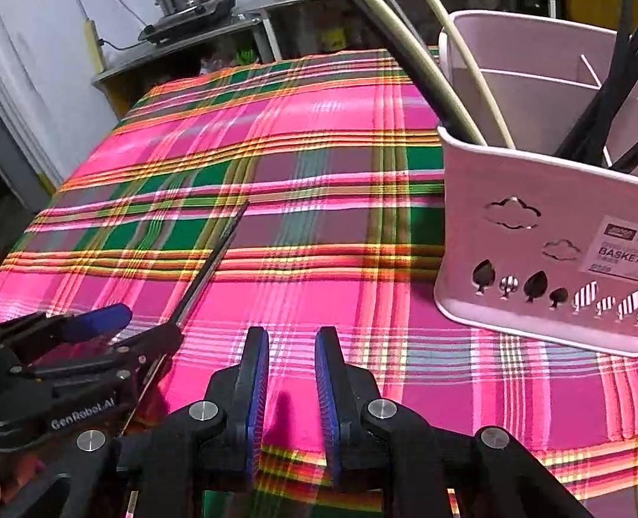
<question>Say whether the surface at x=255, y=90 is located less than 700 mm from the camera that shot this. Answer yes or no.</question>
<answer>Yes</answer>
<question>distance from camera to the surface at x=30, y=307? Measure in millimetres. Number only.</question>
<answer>277</answer>
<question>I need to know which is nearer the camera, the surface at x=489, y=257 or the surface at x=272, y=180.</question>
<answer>surface at x=489, y=257</answer>
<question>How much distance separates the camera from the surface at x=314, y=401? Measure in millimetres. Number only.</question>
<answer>180</answer>
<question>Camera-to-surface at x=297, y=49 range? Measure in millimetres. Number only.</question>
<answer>1338</answer>
